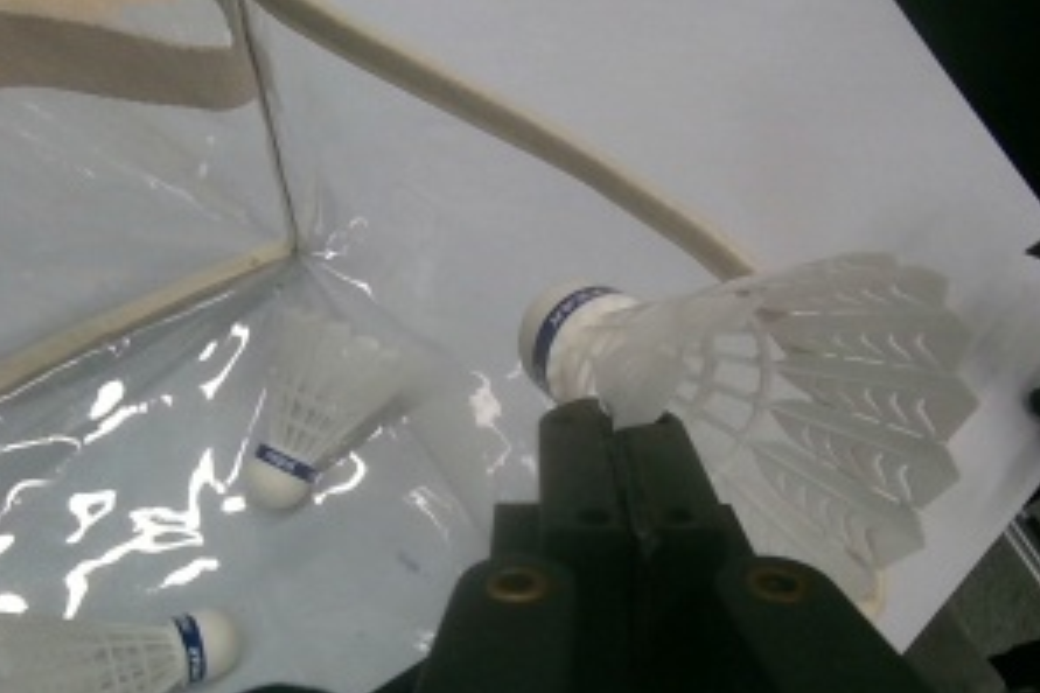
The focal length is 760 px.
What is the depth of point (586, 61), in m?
0.467
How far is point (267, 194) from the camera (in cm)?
36.1
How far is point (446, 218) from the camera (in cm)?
39.6
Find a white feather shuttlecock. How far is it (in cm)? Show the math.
Location: (334, 372)
Endpoints: (310, 491), (346, 327)
Size in pixels = √((346 − 310)² + (491 − 327)²) = 168 px
Physical size ≈ 7.1 cm
Distance from the camera = focal length × physical size ÷ size in pixels = 760 × 7.1 ÷ 168 = 32.1 cm
